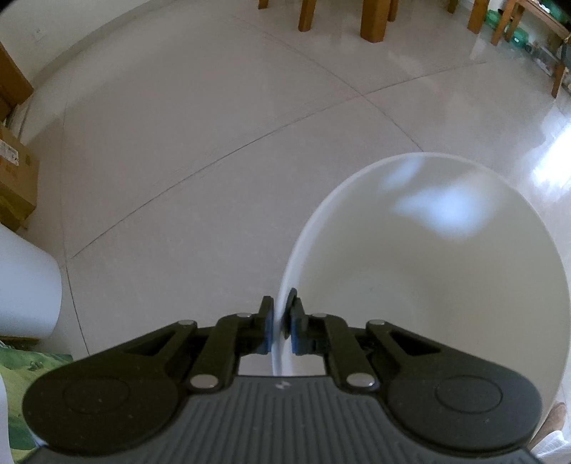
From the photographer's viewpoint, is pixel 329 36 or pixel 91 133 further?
pixel 329 36

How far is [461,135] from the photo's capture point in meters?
0.501

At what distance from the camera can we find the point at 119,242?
43.7 centimetres

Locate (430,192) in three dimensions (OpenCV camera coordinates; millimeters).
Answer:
(117, -42, 189)

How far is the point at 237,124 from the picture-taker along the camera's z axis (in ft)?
1.728

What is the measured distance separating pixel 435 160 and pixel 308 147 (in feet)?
1.161

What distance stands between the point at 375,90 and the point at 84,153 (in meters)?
0.780

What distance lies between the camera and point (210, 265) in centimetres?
41.1

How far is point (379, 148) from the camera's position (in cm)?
48.7

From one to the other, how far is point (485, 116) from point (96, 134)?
3.594 ft

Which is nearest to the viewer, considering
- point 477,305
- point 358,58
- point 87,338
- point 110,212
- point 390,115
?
point 477,305

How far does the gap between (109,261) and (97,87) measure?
75.5 cm

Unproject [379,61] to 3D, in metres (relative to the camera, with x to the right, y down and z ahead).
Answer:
(0.277, -0.533, 0.614)

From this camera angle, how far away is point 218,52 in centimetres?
66.6

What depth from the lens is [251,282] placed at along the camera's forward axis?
0.398 metres

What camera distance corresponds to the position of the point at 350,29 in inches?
27.75

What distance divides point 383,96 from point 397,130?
125mm

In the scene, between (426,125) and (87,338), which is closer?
(87,338)

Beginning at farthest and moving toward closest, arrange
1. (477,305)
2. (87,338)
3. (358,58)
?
(358,58)
(87,338)
(477,305)

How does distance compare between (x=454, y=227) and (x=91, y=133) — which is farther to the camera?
(x=91, y=133)

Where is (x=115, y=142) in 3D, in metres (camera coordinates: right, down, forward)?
(-0.426, -0.257, 0.543)

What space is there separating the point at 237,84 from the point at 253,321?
0.656m

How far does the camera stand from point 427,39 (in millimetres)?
695
